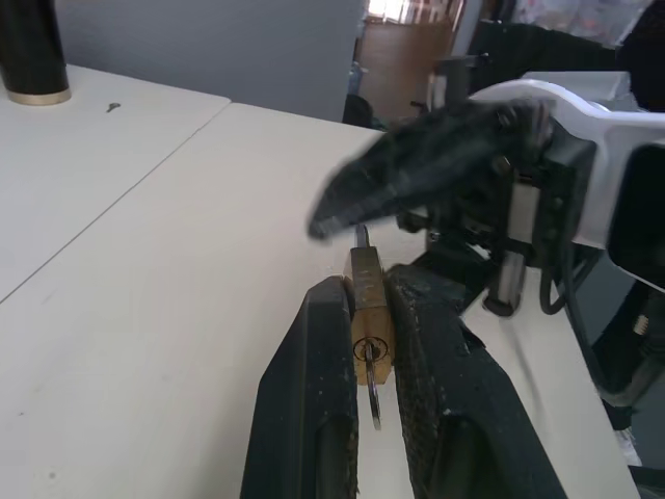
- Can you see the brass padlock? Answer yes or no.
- Yes.
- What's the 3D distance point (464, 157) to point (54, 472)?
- 0.216 m.
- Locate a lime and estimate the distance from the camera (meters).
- I can't answer that: there isn't a lime in the photo.
